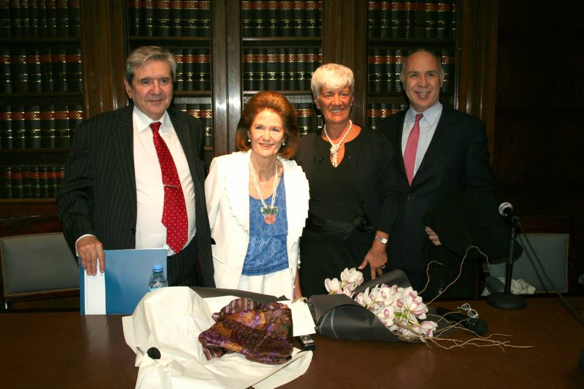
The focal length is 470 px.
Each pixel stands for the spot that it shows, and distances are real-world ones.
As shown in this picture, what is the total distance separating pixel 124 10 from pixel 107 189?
6.15 ft

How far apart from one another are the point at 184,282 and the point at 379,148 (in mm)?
1176

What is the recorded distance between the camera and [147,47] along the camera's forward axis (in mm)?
2082

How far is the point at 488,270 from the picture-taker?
2350 mm

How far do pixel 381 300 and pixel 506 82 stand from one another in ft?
9.66

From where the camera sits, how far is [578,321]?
1.56 meters

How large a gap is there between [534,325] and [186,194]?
1444 mm

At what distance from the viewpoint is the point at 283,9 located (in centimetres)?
343

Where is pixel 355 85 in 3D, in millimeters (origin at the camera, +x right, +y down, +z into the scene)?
(472, -803, 3447)

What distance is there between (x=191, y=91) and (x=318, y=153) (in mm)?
1499

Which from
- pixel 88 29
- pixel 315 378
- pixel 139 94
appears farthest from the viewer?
pixel 88 29

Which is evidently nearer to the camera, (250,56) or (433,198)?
(433,198)

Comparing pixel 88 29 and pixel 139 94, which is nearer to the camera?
pixel 139 94

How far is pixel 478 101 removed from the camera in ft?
11.3

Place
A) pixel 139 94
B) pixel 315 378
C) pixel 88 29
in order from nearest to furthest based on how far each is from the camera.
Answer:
1. pixel 315 378
2. pixel 139 94
3. pixel 88 29

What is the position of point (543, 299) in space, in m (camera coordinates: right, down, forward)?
(0.96, 0.40, 1.78)

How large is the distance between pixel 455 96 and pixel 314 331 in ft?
8.80

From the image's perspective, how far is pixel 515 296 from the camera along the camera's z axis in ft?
5.60

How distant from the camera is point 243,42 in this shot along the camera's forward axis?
3.44 meters

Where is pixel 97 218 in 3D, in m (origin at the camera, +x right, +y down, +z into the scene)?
(-0.83, 0.10, 1.99)

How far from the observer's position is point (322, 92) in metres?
2.40

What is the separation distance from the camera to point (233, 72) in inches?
133

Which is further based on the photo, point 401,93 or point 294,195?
point 401,93
